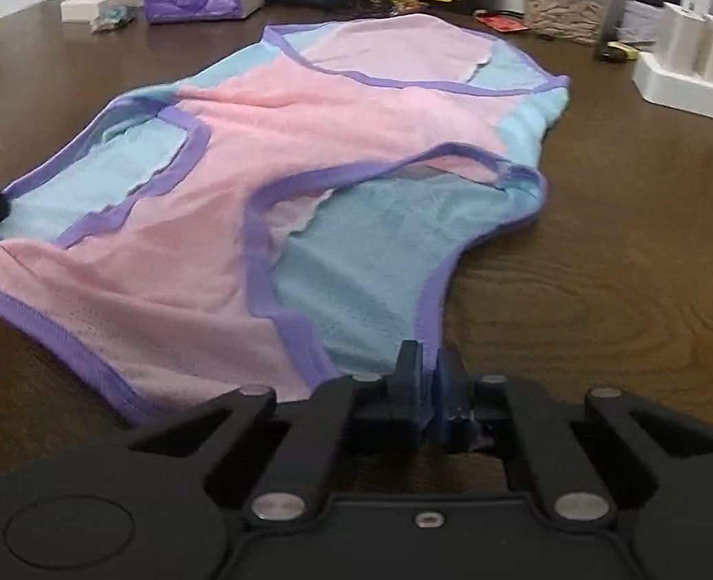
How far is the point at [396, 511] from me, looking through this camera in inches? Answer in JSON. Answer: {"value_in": 2.4}
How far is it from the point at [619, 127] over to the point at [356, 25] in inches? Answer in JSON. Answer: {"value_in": 11.4}
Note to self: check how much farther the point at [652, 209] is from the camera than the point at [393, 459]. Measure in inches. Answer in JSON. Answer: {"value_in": 4.0}
